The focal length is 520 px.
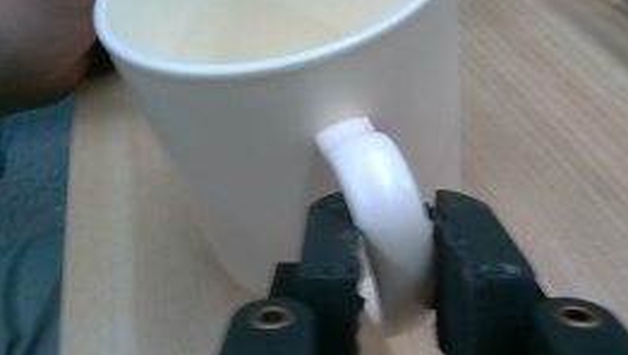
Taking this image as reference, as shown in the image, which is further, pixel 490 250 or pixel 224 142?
pixel 224 142

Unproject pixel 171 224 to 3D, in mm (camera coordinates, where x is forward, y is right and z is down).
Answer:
(198, -53, 18)

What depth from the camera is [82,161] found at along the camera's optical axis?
0.234 m

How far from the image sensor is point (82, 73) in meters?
0.274

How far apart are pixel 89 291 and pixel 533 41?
0.207 m

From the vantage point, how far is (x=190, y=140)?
0.119 metres

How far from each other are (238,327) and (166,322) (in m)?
0.112

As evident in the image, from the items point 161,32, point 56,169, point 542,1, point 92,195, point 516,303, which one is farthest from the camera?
point 56,169

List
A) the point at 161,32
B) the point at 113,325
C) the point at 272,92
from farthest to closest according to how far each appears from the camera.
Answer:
1. the point at 113,325
2. the point at 161,32
3. the point at 272,92

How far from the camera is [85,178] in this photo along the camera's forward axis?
226mm

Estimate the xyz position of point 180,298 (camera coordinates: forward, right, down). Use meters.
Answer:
(0.174, -0.044, 0.040)

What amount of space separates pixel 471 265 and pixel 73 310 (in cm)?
15.2

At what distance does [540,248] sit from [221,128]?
0.356 feet

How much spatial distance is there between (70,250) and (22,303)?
103mm

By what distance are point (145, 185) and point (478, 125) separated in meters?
0.135

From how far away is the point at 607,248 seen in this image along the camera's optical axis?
15.4 cm

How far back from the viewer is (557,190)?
172 millimetres

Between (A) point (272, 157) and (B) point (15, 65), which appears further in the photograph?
(B) point (15, 65)

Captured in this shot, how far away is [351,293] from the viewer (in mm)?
73

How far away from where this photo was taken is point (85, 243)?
0.657 feet

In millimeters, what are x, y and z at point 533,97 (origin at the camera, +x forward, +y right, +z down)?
(206, 89, -32)

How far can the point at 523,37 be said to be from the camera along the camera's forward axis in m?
0.233

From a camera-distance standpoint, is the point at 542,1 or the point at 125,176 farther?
the point at 542,1
